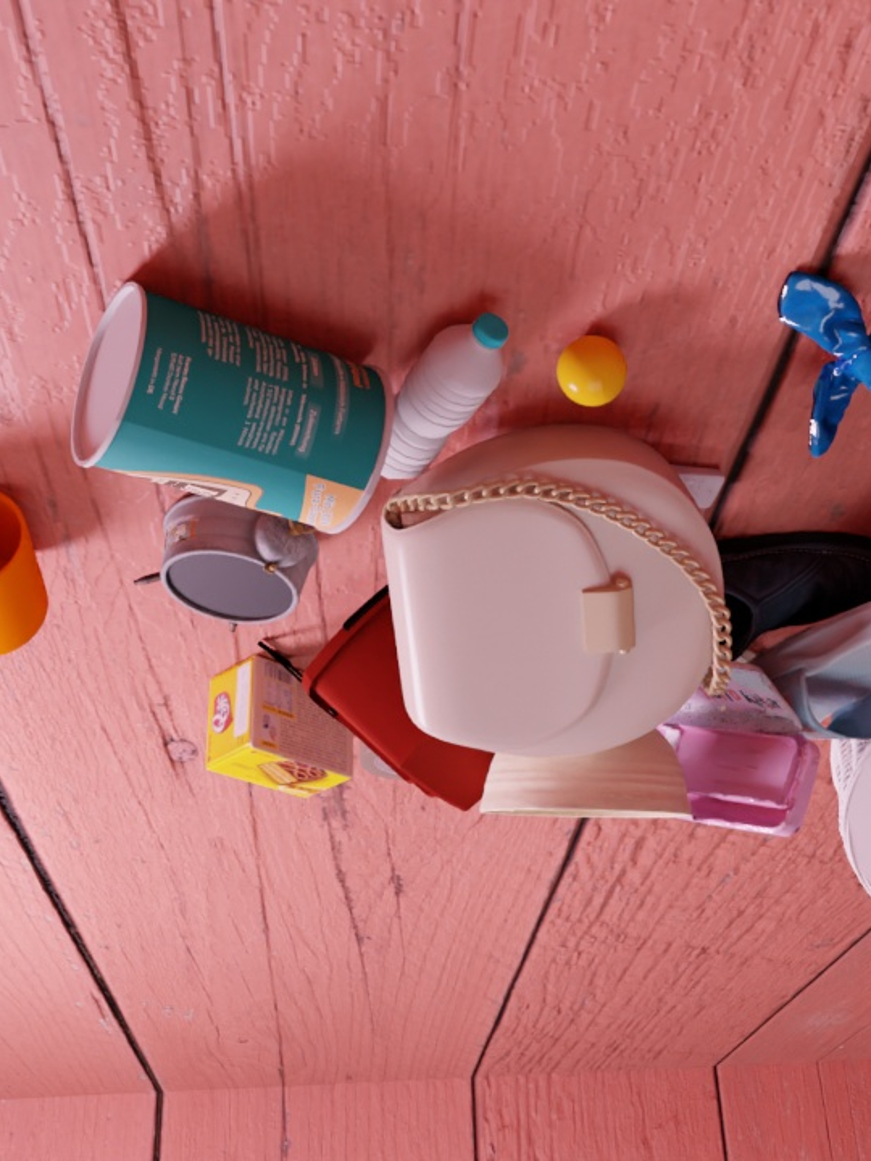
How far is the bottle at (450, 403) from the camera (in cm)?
85.2
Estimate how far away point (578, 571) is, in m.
0.899
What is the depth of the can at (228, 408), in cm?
80.8
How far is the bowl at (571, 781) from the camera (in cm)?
105.3
